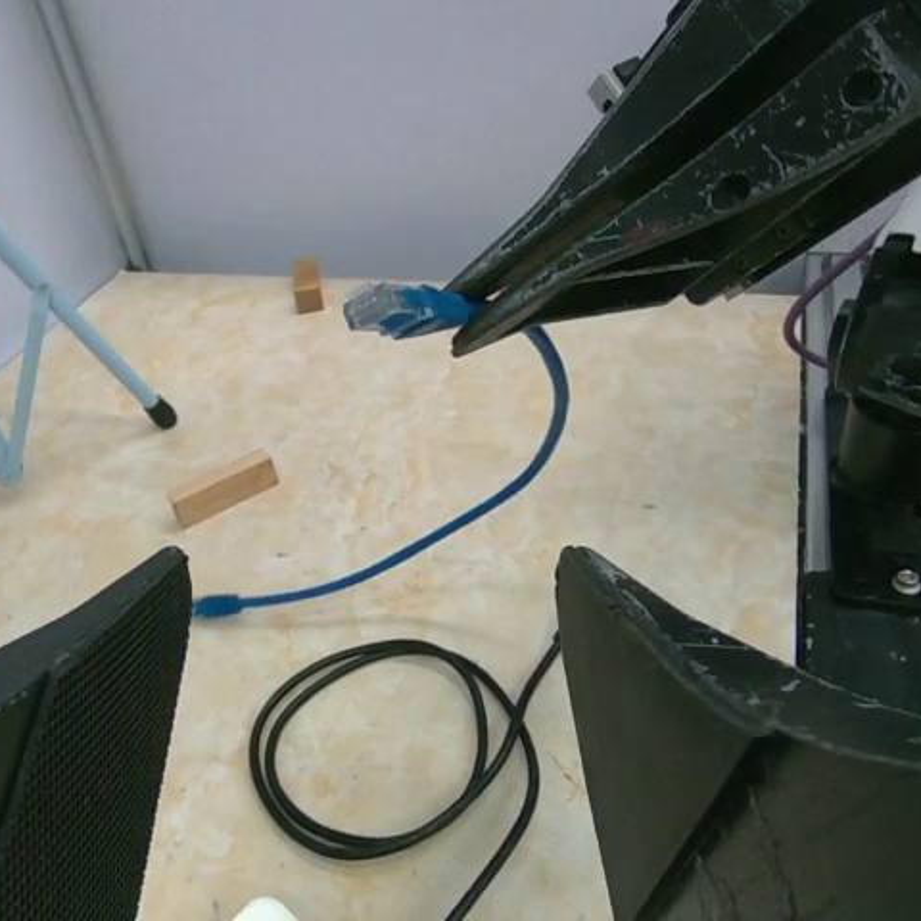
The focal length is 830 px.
(1) Test item: indicate whether the longer wooden block at <244, 478> is located left or right of the gripper.
Solution: Relative to the gripper, the longer wooden block at <244, 478> is on the left.
(2) Given the gripper's current pointing direction, how far ahead of the fingertips is the longer wooden block at <244, 478>?
Solution: Only counting the approach direction, the longer wooden block at <244, 478> is forward of the fingertip plane by 28.4 centimetres.
